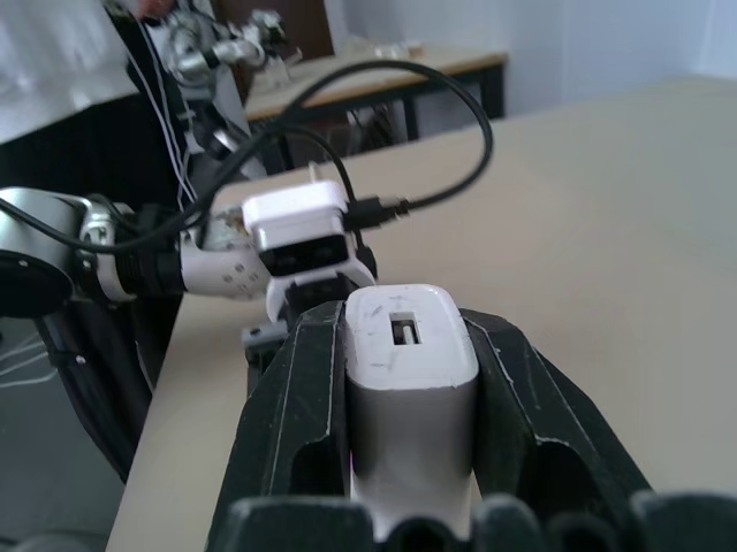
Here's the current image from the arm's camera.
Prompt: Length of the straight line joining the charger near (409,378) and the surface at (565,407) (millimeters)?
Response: 23 millimeters

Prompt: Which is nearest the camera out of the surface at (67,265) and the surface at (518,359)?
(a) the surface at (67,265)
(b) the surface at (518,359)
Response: (b)

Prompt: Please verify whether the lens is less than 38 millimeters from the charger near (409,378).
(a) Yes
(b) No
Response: (b)

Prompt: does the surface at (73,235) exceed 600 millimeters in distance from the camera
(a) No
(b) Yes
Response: (a)

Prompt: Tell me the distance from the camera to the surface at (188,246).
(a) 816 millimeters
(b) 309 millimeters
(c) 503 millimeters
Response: (b)

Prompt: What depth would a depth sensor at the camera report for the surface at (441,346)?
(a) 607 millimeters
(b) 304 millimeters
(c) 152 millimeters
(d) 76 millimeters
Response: (d)

